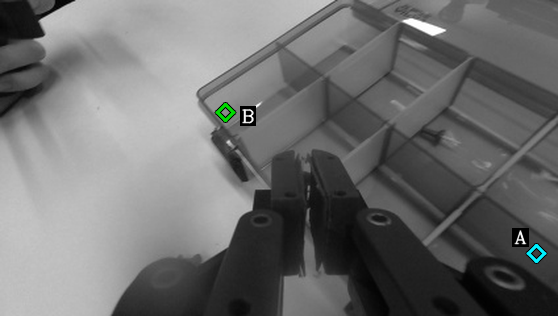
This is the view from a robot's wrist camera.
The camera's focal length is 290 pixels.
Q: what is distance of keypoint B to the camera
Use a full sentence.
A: Keypoint B appears at a camera distance of 201 millimeters.
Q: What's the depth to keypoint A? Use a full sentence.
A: Along the camera's viewing axis, keypoint A is 112 millimeters out.
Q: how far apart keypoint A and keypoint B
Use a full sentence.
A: distance from keypoint A to keypoint B is roughly 179 millimeters
